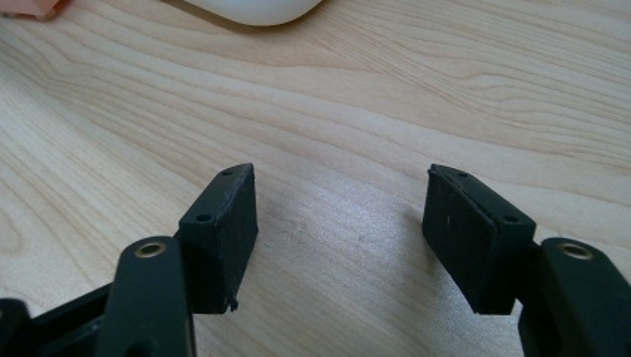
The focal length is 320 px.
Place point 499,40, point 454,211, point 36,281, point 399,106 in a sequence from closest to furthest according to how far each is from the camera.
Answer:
point 454,211 → point 36,281 → point 399,106 → point 499,40

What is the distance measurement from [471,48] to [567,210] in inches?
3.27

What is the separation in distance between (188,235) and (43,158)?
0.10 m

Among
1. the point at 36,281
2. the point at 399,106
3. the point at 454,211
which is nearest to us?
the point at 454,211

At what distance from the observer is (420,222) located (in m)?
0.11

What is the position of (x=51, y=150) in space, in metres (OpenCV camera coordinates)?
(-0.100, -0.010, 0.122)

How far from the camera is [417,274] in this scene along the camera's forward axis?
99mm

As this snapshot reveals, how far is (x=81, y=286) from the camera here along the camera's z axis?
0.10 meters

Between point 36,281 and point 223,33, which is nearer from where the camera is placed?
point 36,281

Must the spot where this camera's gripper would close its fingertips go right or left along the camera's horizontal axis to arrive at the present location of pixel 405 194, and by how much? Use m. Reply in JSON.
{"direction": "right", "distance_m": 0.023}

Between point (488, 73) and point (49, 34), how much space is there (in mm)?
206

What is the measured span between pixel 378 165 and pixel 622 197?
85 mm

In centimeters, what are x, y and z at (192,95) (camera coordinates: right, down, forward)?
(-5.1, -3.4, 13.5)

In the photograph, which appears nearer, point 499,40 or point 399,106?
point 399,106

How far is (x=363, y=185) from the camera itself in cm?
11.5

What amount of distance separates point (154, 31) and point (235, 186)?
123 mm

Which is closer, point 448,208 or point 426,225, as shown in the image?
point 448,208

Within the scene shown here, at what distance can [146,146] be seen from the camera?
0.402 feet

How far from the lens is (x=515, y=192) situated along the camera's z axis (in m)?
0.11

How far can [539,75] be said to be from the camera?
141 mm

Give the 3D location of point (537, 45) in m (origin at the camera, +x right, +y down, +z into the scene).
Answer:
(0.105, -0.063, 0.151)

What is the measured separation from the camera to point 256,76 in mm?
140

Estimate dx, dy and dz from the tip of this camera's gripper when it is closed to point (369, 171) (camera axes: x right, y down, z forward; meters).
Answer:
(0.011, -0.009, 0.005)

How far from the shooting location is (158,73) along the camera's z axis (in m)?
0.14

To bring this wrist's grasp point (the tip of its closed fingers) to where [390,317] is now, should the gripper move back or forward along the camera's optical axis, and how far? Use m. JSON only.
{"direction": "back", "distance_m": 0.019}

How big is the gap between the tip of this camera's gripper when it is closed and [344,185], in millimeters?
5
